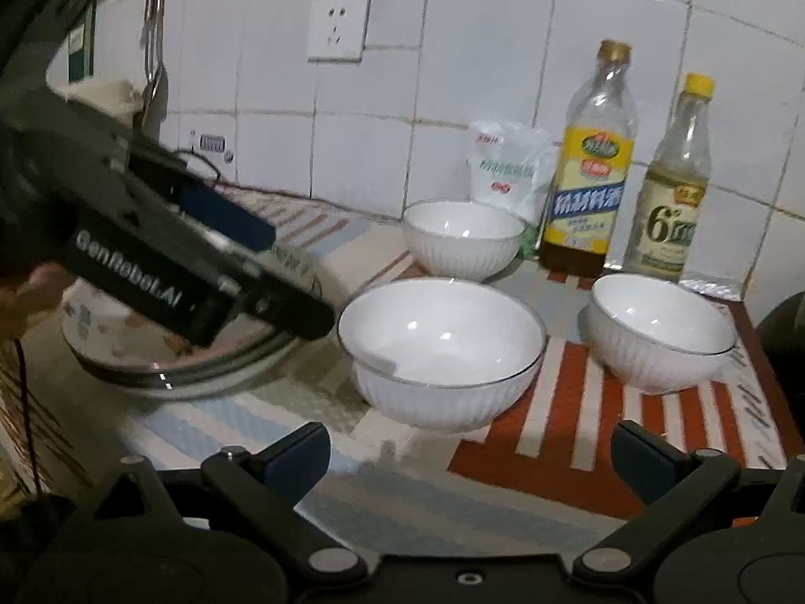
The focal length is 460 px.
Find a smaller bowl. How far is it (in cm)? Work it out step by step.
Position in the image: (463, 252)
Endpoints: (403, 231), (518, 247)
Apparent size = sqrt((518 - 403)^2 + (247 - 231)^2) = 116 px
Actual size: about 10.7 cm
Depth = focal length * actual size / apparent size = 460 * 10.7 / 116 = 42.4 cm
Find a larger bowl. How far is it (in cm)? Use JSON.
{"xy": [442, 353], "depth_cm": 32.1}
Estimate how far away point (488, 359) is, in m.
0.311
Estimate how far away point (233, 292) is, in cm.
11.5
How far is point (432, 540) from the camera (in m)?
0.209
